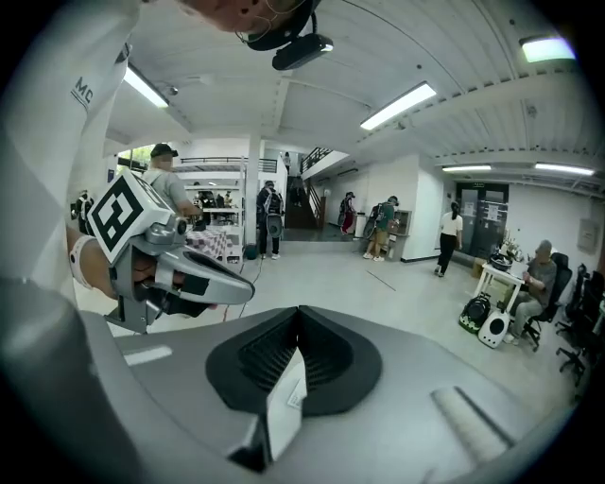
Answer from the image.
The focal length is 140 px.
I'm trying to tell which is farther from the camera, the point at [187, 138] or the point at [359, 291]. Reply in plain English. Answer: The point at [187, 138], it's more distant.
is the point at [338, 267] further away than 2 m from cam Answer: Yes.
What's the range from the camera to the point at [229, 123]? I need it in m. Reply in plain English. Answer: About 2.12 m from the camera.
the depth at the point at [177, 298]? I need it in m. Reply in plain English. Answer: 0.11 m.
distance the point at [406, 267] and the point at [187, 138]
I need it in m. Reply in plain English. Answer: Straight line: 5.30 m.
